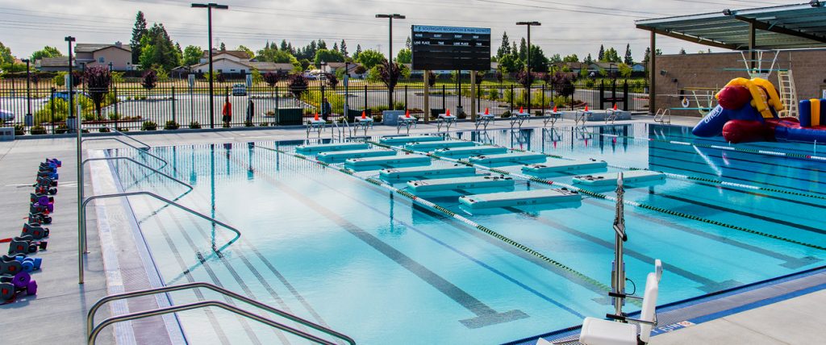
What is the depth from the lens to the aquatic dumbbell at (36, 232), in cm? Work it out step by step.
Edge pixels: (22, 227), (49, 234)
Real size parallel to the image plane ≈ 30.4 cm
Size in the image = √((49 - 22)² + (234 - 227)²) = 28 px
Focal length ≈ 720 px
Distance = focal length × real size / size in the image = 720 × 30.4 / 28 = 781.7 cm
